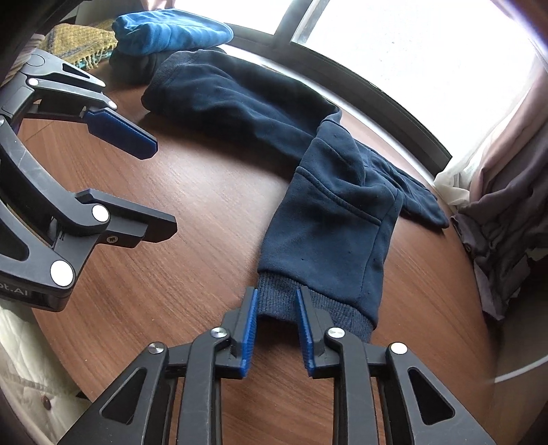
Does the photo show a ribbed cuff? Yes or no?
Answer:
yes
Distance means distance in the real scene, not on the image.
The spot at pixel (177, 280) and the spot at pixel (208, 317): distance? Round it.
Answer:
3cm
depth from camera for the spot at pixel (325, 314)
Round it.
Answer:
10cm
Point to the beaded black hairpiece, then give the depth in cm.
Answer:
There isn't a beaded black hairpiece in this view.
